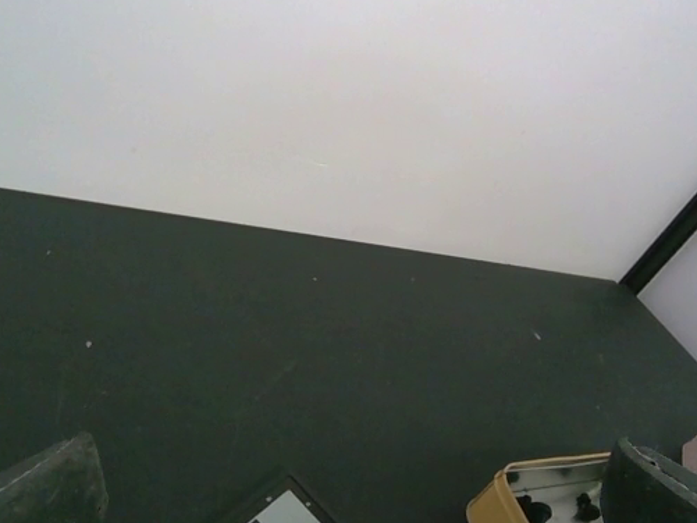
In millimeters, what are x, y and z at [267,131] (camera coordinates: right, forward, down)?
(-87, 598, -140)

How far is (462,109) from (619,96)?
225mm

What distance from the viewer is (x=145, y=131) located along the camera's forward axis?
559mm

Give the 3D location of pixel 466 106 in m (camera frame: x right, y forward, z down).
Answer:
(0.139, 0.649, -0.182)

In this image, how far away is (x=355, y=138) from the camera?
24.99 inches

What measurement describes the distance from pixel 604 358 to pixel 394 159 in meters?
0.381

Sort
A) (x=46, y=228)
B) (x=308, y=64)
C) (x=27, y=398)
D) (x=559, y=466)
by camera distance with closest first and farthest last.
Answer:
(x=27, y=398)
(x=559, y=466)
(x=46, y=228)
(x=308, y=64)

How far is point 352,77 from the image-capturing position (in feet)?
1.923

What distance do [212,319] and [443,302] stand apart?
0.296 meters

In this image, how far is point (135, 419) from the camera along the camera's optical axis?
0.391 meters

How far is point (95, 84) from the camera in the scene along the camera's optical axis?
517mm

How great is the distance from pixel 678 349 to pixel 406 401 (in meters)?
0.540

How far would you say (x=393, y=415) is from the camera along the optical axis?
491 mm

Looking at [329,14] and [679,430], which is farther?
[679,430]

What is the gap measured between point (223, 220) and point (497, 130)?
35.4 centimetres

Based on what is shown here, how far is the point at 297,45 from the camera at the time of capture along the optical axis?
1.800 feet

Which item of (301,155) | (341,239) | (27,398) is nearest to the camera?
(27,398)

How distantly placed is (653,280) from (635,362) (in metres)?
0.282

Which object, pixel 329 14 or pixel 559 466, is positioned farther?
pixel 329 14

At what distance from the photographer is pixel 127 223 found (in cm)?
56.7

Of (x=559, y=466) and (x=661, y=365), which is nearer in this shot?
(x=559, y=466)

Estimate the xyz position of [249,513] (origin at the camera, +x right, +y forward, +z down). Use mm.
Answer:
(-65, 351, 166)

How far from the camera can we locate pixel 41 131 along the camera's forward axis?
529mm
